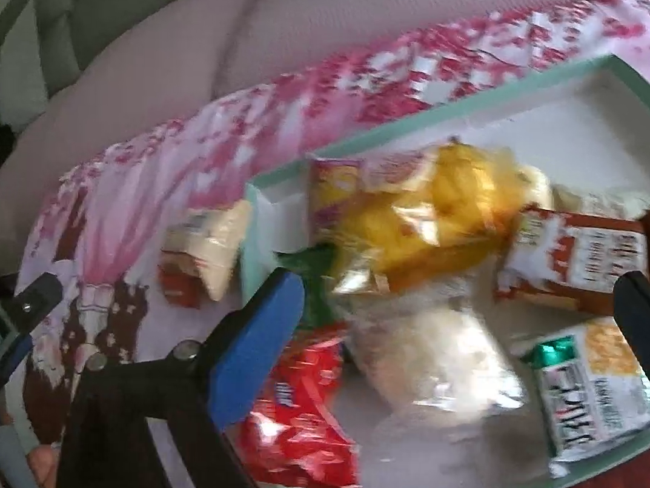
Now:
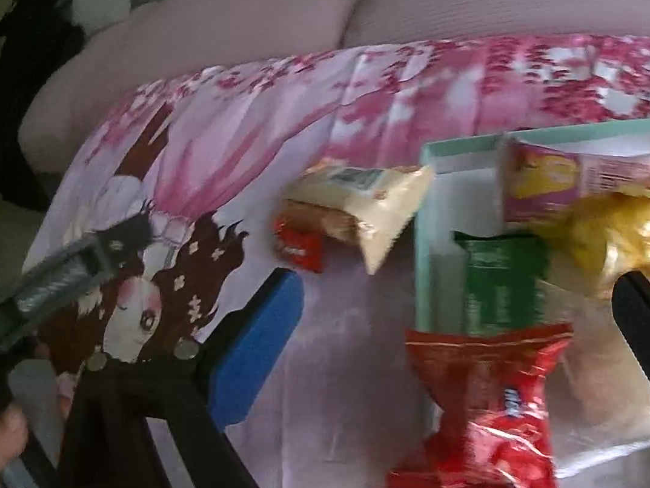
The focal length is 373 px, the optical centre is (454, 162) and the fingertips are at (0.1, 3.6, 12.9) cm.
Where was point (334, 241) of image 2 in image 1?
[196, 279]
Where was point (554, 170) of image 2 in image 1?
[340, 179]
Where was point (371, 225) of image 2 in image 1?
[206, 260]
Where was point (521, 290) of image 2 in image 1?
[320, 296]
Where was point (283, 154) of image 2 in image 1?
[165, 212]
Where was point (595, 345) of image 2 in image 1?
[372, 339]
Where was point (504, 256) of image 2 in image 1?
[305, 267]
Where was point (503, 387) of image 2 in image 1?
[275, 381]
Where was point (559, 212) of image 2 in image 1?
[338, 219]
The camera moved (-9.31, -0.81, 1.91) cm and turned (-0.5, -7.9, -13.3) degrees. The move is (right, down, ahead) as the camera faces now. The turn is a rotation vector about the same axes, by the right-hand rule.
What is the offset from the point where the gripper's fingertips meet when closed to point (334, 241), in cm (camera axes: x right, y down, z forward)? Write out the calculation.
Same point in image 1: (196, 279)
Lens distortion: too large to triangulate
Estimated depth ≈ 23.2 cm
Right of the camera ≈ -7.9 cm
Down from the camera ≈ 5.2 cm
From the fingertips = (right, down, depth) - fingertips = (-7.9, 5.2, 23.2) - (0.1, 3.6, 12.9) = (-8.0, 1.6, 10.3) cm
Between the fingers? no
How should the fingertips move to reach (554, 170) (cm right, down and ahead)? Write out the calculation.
Same point in image 1: (340, 179)
Lens distortion: small
Corrected for the turn = (340, 179) rotated by (0.5, 7.9, 13.3) degrees = (393, 155)
Shift in x = 393 - 554 = -161 px
Pixels from centre = 393 - 454 = -61 px
Depth = (focal length · move right - pixels from centre · move ahead) / shift = (373 · (-9.31) - (-61) · 1.91) / (-161) = (-3472.63 - (-116.51)) / (-161) = -3356.12 / (-161) = 20.8 cm
Right of the camera = (x - centre x) · depth / focal length = (554 - 454) · 20.8 / 373 = 5.6 cm
Down from the camera = (y - centre y) · depth / focal length = (170 - 162) · 20.8 / 373 = 0.4 cm
From the fingertips = (right, down, depth) - fingertips = (5.6, 0.4, 20.8) - (0.1, 3.6, 12.9) = (5.5, -3.2, 7.9) cm
Between the fingers? no
